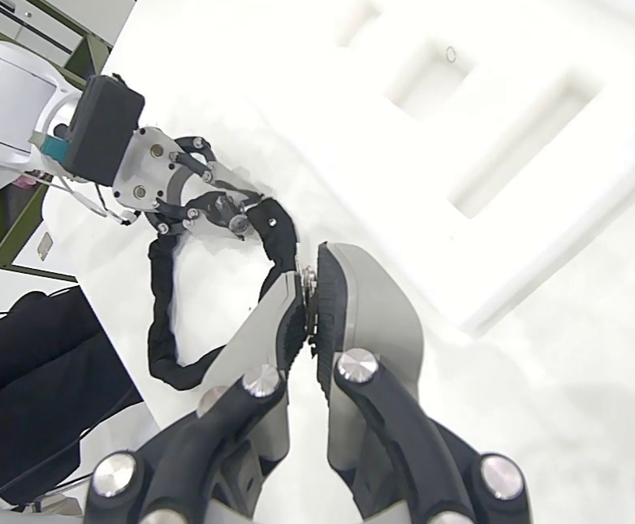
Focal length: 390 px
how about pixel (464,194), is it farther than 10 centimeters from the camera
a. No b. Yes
b. Yes
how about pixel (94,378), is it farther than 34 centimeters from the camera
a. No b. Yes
b. Yes
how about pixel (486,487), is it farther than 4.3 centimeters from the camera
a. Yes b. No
a. Yes
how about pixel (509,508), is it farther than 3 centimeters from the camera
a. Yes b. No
a. Yes
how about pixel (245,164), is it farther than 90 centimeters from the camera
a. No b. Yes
a. No
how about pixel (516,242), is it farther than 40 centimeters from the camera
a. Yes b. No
b. No
